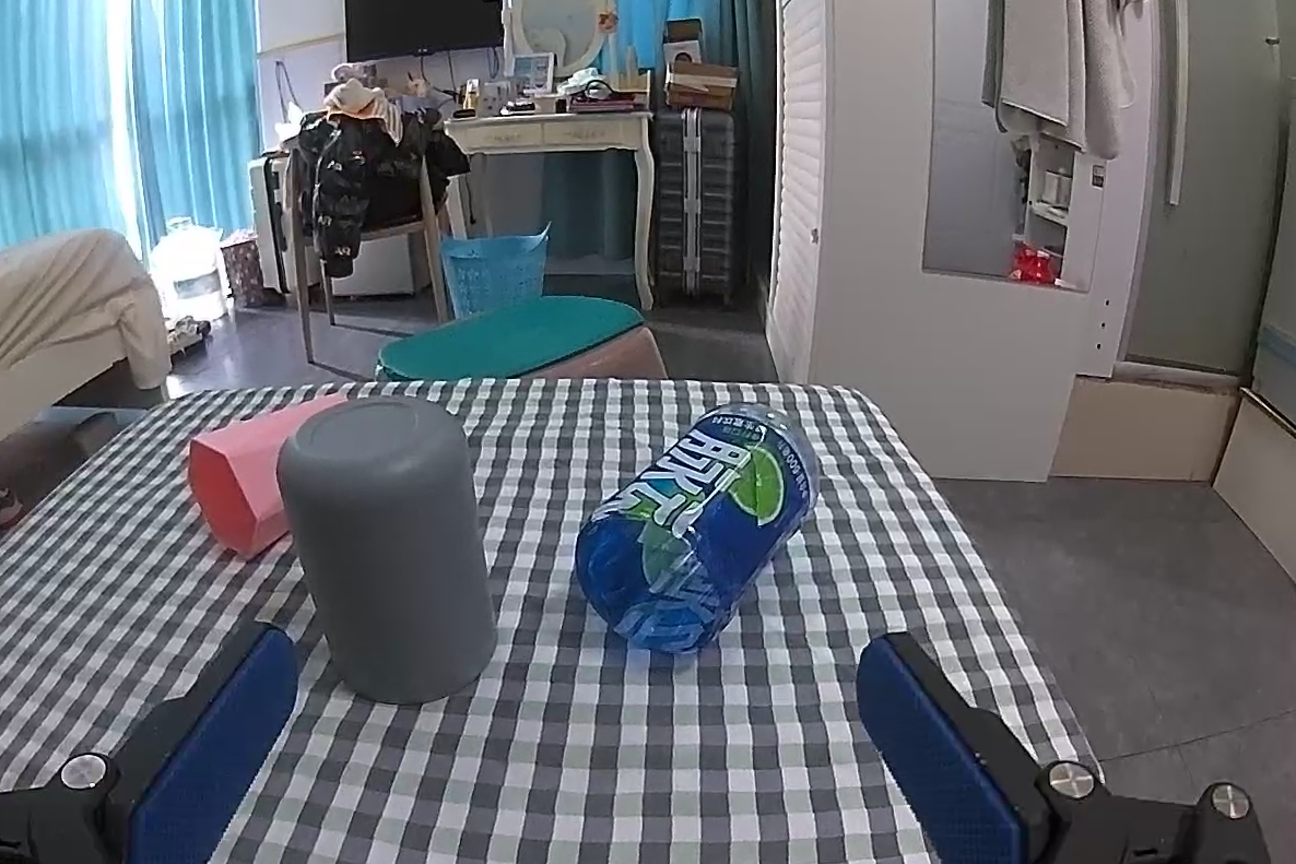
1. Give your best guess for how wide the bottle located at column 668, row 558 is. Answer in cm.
6.2
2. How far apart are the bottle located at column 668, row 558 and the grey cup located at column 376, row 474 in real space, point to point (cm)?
10.8
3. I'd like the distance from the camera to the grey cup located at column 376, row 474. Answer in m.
0.208
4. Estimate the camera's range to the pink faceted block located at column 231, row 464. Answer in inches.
11.9
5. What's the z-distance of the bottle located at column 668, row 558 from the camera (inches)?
9.5
